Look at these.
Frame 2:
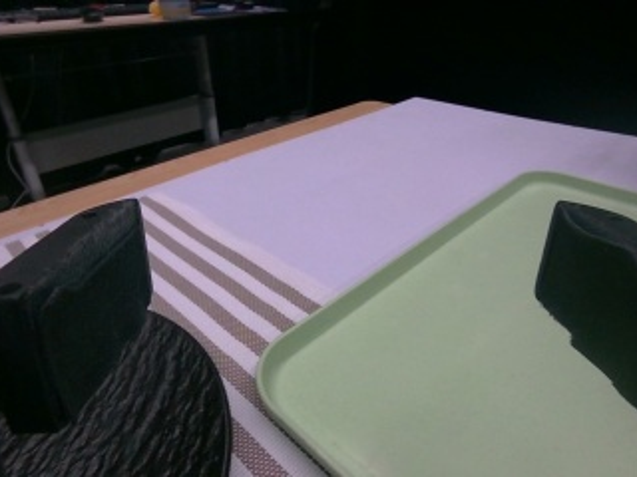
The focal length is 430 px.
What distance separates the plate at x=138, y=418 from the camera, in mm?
189 millimeters
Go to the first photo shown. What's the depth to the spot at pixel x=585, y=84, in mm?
703 millimeters
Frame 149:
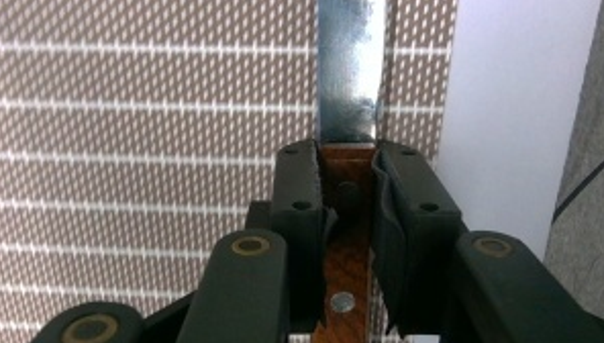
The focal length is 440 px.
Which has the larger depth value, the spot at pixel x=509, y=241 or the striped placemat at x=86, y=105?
the striped placemat at x=86, y=105
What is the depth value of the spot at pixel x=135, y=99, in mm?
101 millimeters
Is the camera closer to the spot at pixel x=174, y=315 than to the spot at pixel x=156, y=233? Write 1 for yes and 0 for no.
1
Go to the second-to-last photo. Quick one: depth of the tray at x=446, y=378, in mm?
221 millimeters
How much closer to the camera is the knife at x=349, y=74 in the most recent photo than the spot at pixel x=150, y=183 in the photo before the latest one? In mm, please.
349 millimeters
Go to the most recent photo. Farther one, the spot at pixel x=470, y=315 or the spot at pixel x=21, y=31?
the spot at pixel x=21, y=31
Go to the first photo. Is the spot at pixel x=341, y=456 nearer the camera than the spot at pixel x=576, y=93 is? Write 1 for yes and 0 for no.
1
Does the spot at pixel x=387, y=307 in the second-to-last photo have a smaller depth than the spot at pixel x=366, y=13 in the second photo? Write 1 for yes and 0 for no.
0
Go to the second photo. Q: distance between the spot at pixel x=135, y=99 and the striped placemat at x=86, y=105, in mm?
11 millimeters
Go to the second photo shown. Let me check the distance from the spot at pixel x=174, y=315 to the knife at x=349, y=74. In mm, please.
61 millimeters
